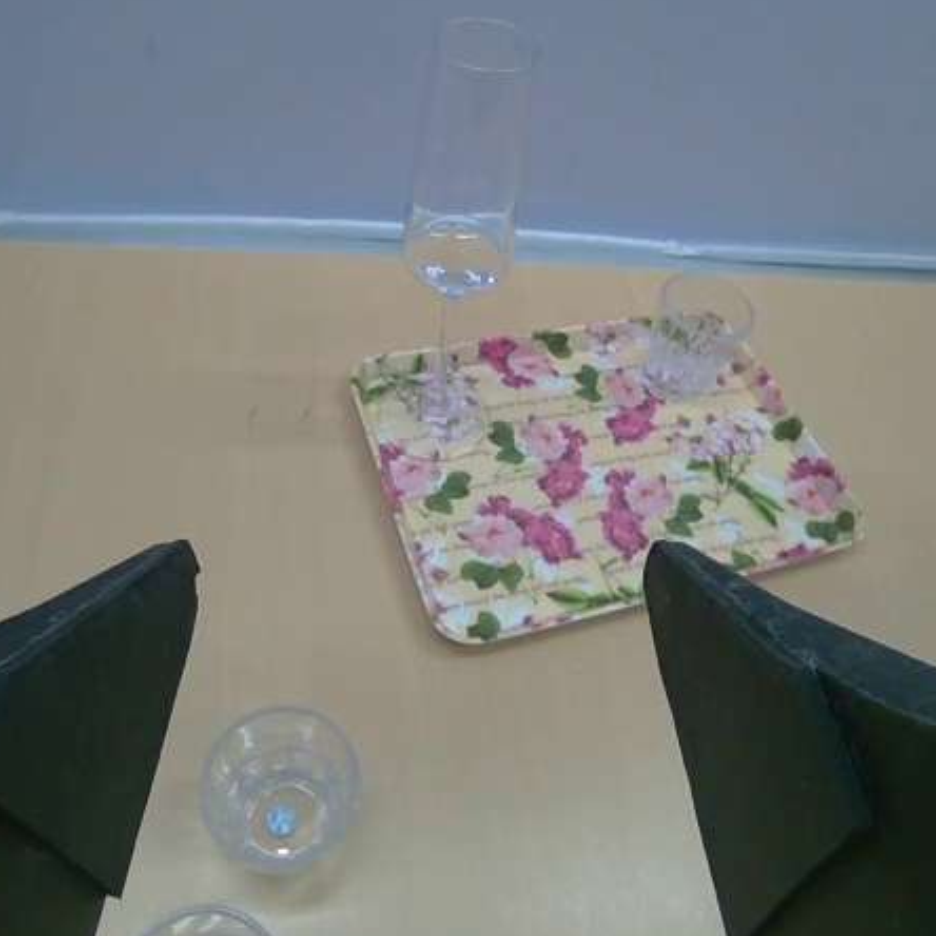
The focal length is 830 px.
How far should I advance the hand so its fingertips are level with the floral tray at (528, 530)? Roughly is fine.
203 mm.
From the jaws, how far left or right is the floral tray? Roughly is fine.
52 mm to the right.
